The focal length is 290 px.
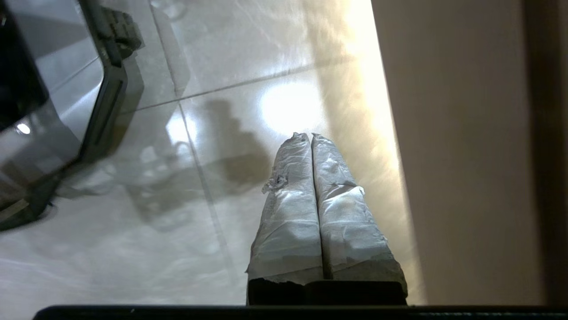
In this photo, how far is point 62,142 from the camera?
42.9 cm

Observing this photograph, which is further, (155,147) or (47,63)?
(155,147)

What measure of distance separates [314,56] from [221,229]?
0.489m

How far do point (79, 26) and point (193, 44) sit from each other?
0.883 feet

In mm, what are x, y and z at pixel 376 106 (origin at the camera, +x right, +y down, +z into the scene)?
(225, -134, 717)

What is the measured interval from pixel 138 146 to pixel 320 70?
1.537ft

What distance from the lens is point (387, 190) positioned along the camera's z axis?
76.5cm

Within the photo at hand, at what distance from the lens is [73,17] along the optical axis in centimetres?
38.2

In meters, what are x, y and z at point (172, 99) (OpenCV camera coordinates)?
(-0.260, -0.136, 0.654)

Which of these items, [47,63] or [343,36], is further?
[343,36]

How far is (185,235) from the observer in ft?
2.396

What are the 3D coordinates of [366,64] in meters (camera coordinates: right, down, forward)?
(0.196, -0.231, 0.696)

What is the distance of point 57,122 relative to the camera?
16.18 inches

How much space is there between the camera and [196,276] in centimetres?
75.5

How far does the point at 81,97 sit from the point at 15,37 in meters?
0.104

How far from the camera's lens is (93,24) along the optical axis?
1.300 ft

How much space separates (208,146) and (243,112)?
0.387ft

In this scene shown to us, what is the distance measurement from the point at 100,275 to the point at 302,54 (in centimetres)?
75.4

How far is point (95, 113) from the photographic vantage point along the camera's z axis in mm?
423

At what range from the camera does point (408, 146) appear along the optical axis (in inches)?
19.03
